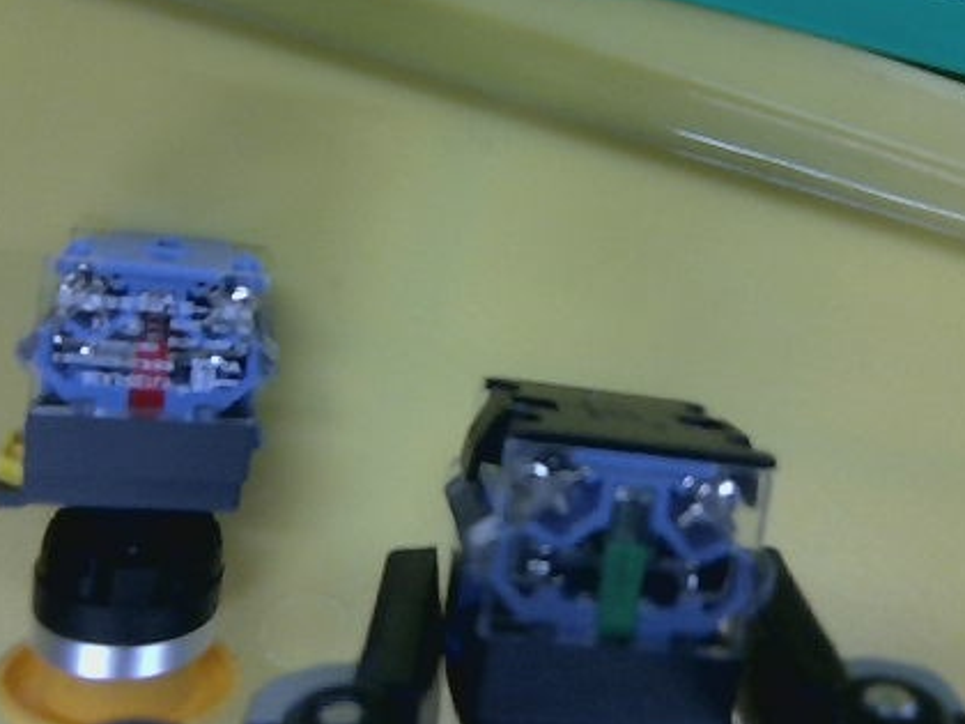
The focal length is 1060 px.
Question: what's the forward distance to the yellow tray at x=952, y=297 from the fingertips along the tool axis
I need it in millimeters.
Answer: 66

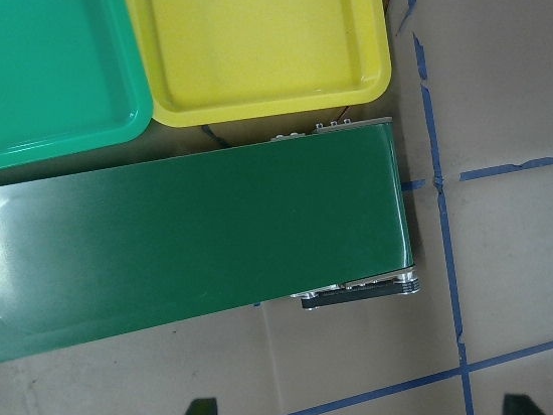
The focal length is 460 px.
Question: what's the forward distance to the yellow tray at x=225, y=58 from the fingertips along the tool axis
I need it in millimeters.
Answer: 353

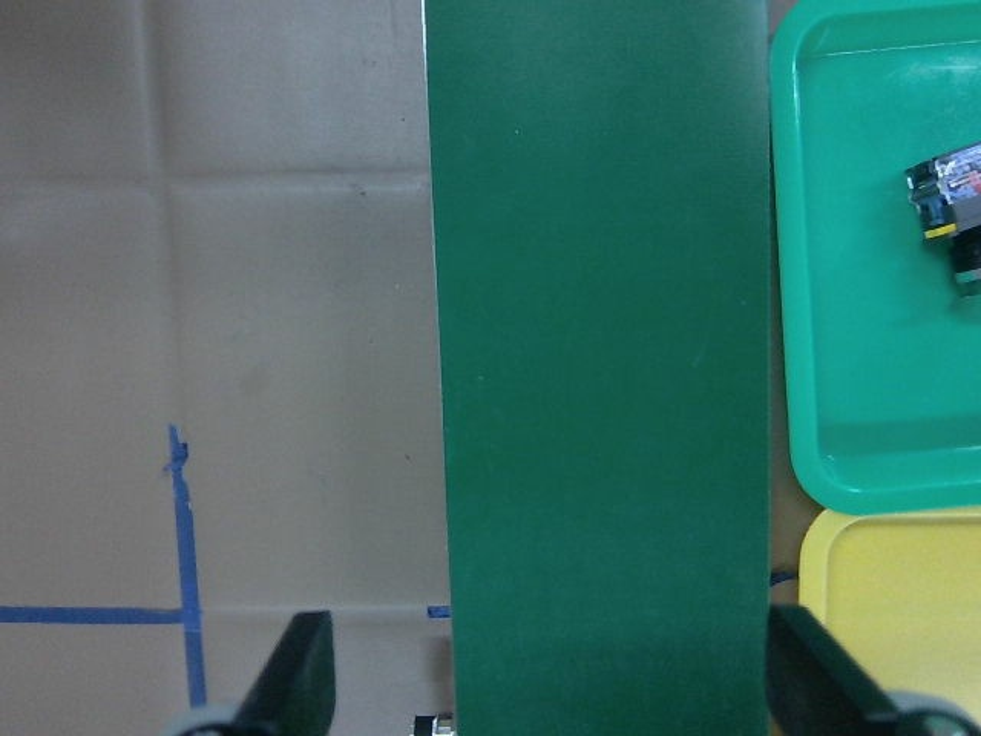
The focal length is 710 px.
Question: what's the forward distance to the yellow tray at x=891, y=581 from the fingertips along the tool axis
I need it in millimeters.
Answer: 229

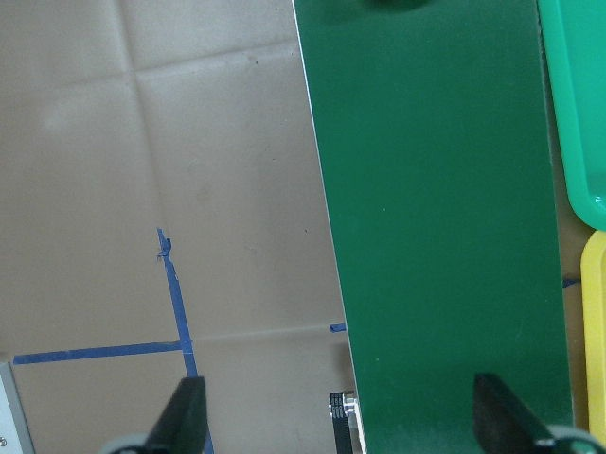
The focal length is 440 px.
Question: what's the forward distance to the yellow tray at x=592, y=286 from the fingertips along the tool axis
I need it in millimeters.
Answer: 173

